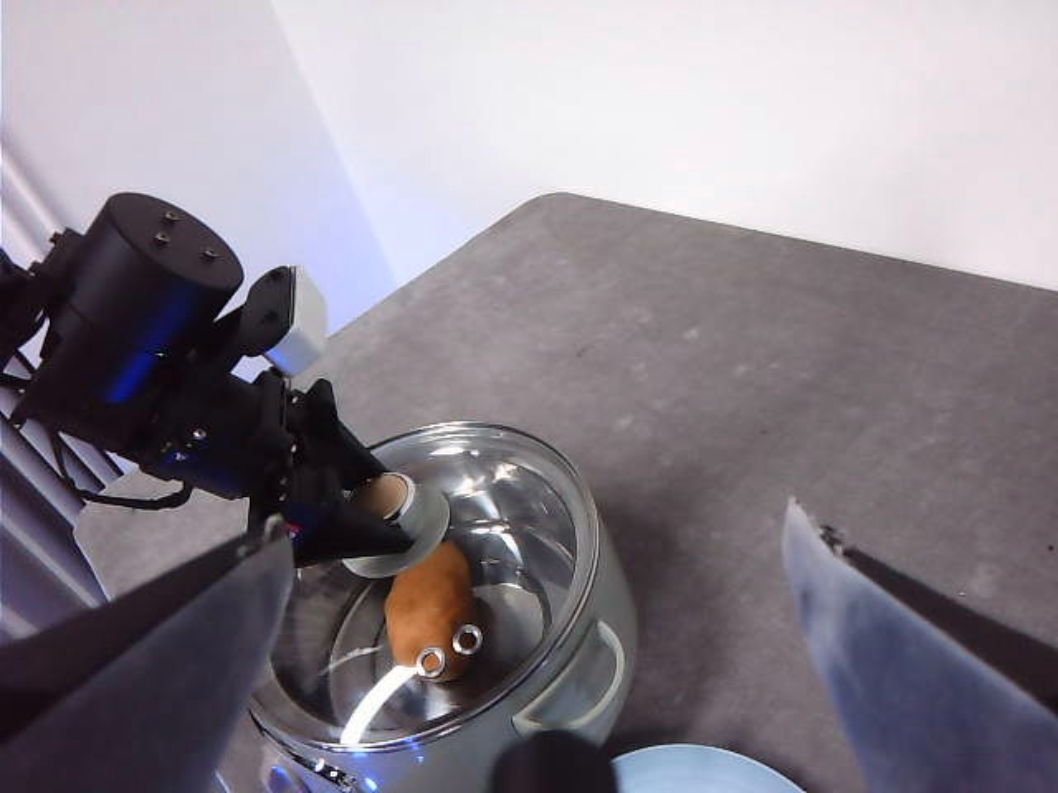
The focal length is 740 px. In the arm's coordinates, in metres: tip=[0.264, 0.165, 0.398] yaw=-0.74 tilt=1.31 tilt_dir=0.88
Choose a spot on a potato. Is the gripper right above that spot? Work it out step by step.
Potato: pixel (425, 603)
Spot straight below the gripper: below the picture
Gap right in the picture ~ -0.124 m
Gap up in the picture ~ 0.205 m
Picture right, in the arm's axes = (cos(yaw), sin(yaw)) = (cos(-0.74), sin(-0.74)) = (0.738, -0.674)
Picture up, in the arm's axes = (-sin(yaw), cos(yaw)) = (0.674, 0.738)
Move = gap right * picture right + gap up * picture up = -0.124 * (0.738, -0.674) + 0.205 * (0.674, 0.738) = (0.047, 0.235) m
Target = tip + move = (0.264, 0.165) + (0.047, 0.235) = (0.311, 0.400) m
Distance to move = sqrt(0.047**2 + 0.235**2) = 0.240 m
Lined up (within 0.02 m)? 0.240 >= 0.02, so no
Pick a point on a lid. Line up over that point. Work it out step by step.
Lid: pixel (521, 527)
Spot straight below the gripper: below the picture
Gap right in the picture ~ -0.072 m
Gap up in the picture ~ 0.295 m
Picture right, in the arm's axes = (cos(yaw), sin(yaw)) = (cos(-0.74), sin(-0.74)) = (0.738, -0.674)
Picture up, in the arm's axes = (-sin(yaw), cos(yaw)) = (0.674, 0.738)
Move = gap right * picture right + gap up * picture up = -0.072 * (0.738, -0.674) + 0.295 * (0.674, 0.738) = (0.146, 0.266) m
Target = tip + move = (0.264, 0.165) + (0.146, 0.266) = (0.410, 0.431) m
Distance to move = sqrt(0.146**2 + 0.266**2) = 0.303 m
Already lined up (within 0.02 m)? 0.303 >= 0.02, so no
